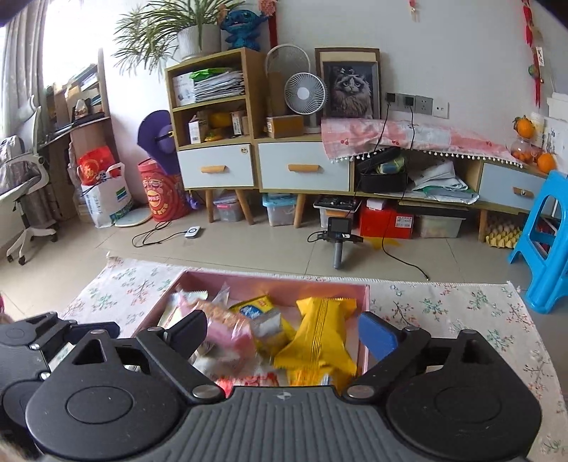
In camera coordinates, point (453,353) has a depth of 6.7 centimetres.
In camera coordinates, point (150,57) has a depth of 95.7 centimetres.
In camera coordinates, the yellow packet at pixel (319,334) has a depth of 23.8 centimetres.
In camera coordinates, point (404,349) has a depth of 7.4 centimetres.
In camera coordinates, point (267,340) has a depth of 24.1 centimetres.
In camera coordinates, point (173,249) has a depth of 113.6 centimetres.
